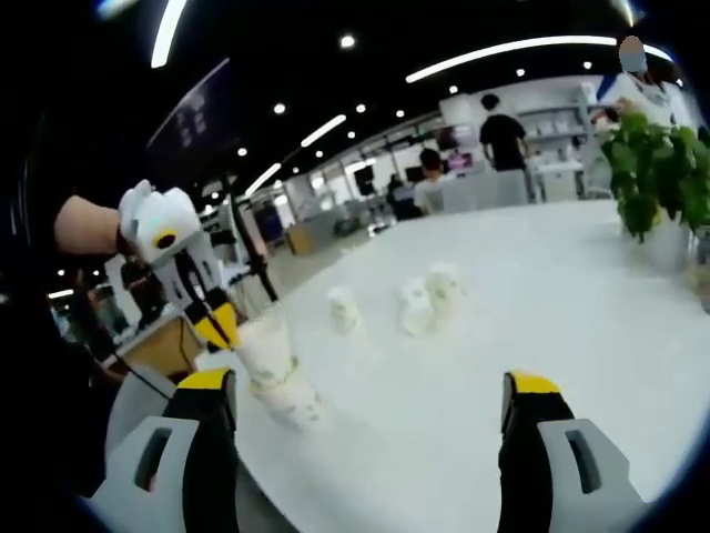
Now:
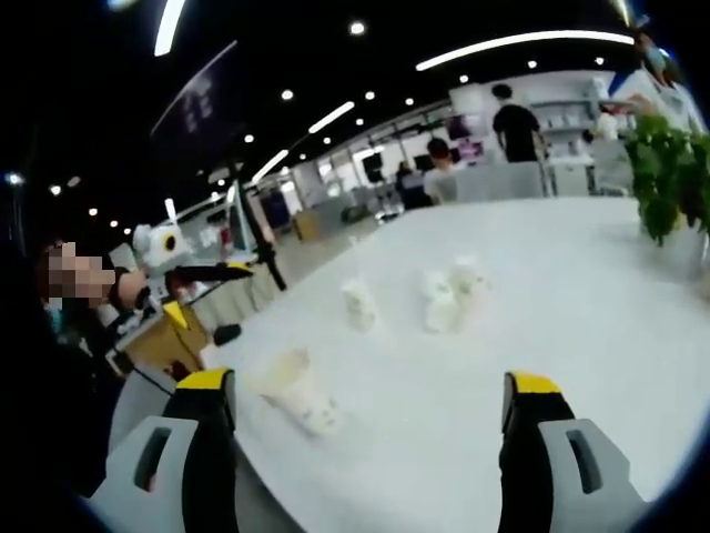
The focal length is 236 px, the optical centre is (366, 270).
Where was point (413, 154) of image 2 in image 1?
[404, 166]
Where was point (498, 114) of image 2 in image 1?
[485, 124]
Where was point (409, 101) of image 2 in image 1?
[400, 113]
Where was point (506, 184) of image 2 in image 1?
[493, 193]
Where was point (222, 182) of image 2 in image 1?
[216, 195]
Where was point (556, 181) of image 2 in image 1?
[545, 188]
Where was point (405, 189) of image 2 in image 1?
[396, 201]
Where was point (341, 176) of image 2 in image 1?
[333, 189]
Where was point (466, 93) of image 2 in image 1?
[455, 104]
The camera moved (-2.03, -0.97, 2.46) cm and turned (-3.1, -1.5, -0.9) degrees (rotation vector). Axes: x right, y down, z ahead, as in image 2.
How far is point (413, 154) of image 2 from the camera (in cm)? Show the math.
Same point in image 1: (404, 166)
Lens distortion: too large to triangulate
Estimated depth: about 478.3 cm
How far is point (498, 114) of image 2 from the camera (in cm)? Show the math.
Same point in image 1: (485, 124)
Lens distortion: too large to triangulate
Estimated depth: about 172.6 cm
